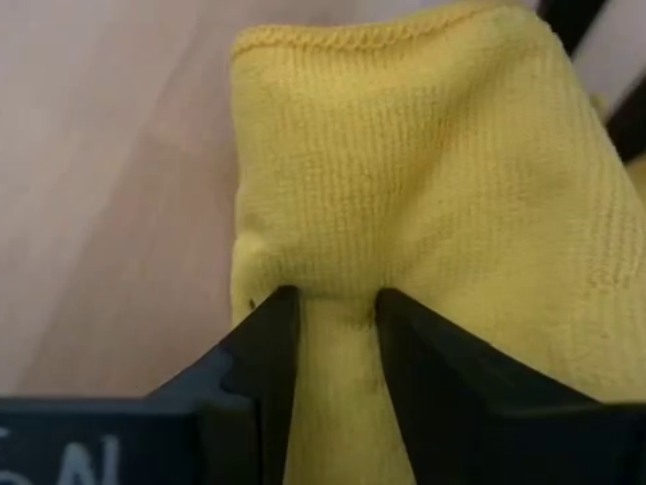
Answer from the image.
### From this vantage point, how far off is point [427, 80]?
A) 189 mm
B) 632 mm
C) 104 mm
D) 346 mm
C)

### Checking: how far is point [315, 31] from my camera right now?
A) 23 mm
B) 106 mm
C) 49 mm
B)

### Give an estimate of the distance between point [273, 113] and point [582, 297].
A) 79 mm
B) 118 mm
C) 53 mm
A)

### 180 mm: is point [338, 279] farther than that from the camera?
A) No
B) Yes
A)

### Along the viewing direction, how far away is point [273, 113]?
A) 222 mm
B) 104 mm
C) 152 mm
B)

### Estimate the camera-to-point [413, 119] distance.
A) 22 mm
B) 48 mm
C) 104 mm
C)

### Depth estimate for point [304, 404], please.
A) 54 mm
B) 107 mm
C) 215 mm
B)

